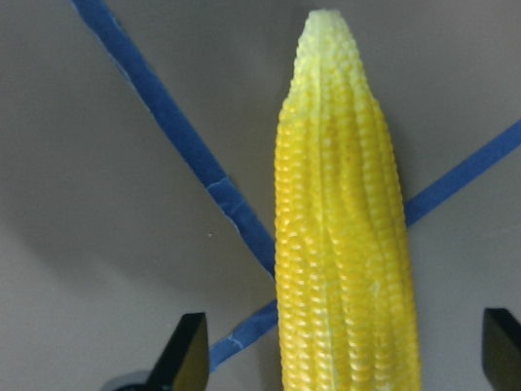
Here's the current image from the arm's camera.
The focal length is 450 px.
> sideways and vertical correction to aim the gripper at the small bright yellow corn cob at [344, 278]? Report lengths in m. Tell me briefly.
The offset is 0.001 m right and 0.016 m up.
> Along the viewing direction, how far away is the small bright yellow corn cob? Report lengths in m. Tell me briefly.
Roughly 0.157 m from the viewpoint.
